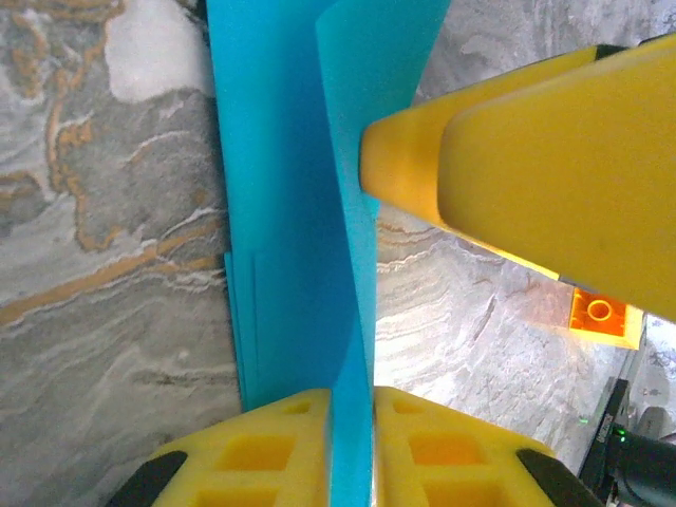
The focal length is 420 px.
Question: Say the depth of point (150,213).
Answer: Around 6.8 centimetres.

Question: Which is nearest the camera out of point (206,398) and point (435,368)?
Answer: Point (206,398) is closest.

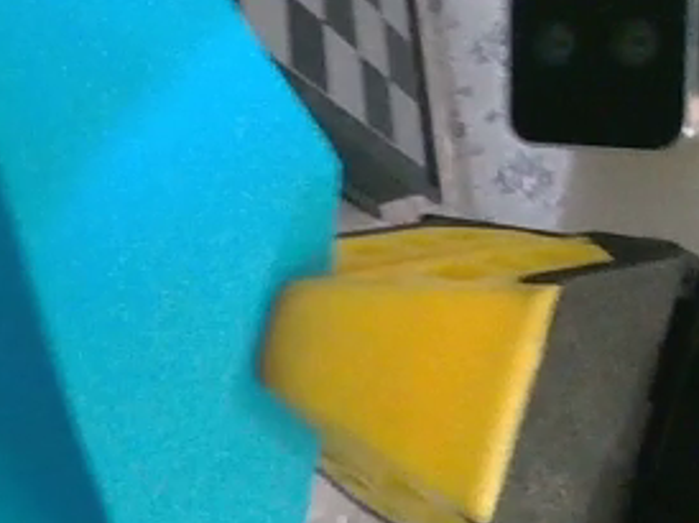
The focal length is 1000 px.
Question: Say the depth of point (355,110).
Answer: Around 51.1 centimetres.

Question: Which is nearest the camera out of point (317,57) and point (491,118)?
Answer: Point (317,57) is closest.

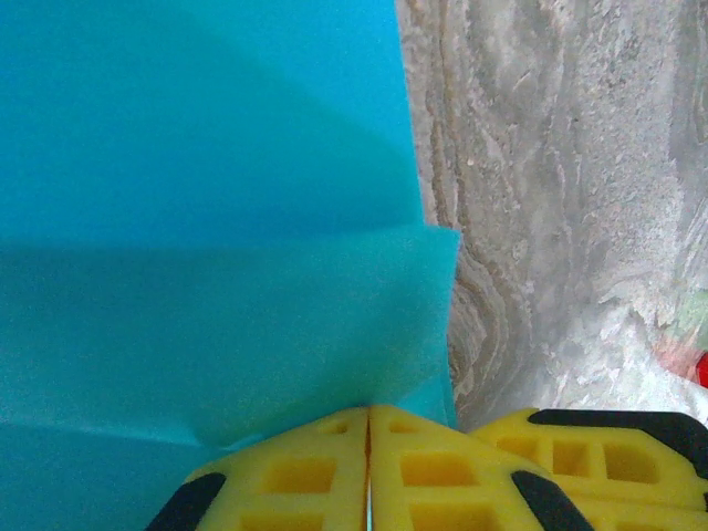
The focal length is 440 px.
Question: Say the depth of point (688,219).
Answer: Around 19.2 centimetres.

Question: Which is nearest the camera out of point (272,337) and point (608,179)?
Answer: Point (272,337) is closest.

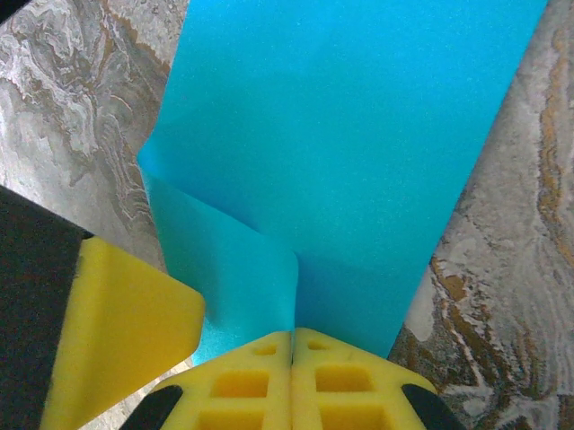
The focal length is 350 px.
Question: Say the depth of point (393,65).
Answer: Around 8.1 centimetres.

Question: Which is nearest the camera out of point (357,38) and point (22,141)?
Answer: Point (357,38) is closest.

